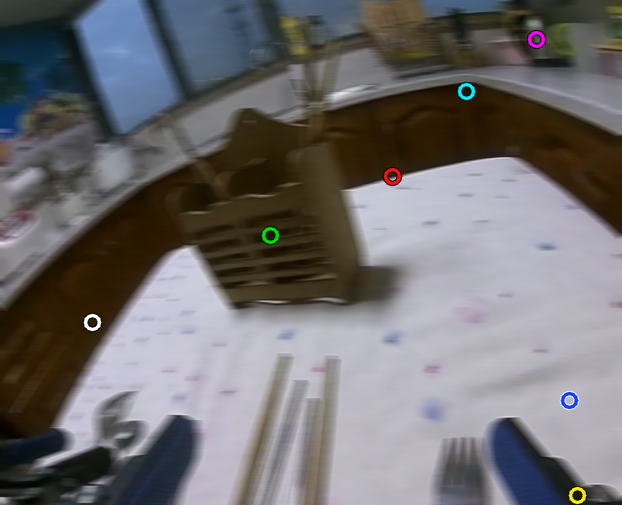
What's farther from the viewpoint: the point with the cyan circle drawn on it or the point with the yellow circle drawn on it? The point with the cyan circle drawn on it.
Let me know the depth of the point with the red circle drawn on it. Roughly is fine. 1281 mm.
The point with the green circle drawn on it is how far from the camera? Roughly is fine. 304 mm.
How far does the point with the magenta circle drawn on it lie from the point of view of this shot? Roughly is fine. 965 mm.
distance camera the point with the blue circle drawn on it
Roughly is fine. 151 mm.
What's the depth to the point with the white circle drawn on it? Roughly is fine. 1115 mm.
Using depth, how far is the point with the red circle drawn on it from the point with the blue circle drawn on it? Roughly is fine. 1197 mm.
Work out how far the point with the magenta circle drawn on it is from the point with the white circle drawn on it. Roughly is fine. 1941 mm.
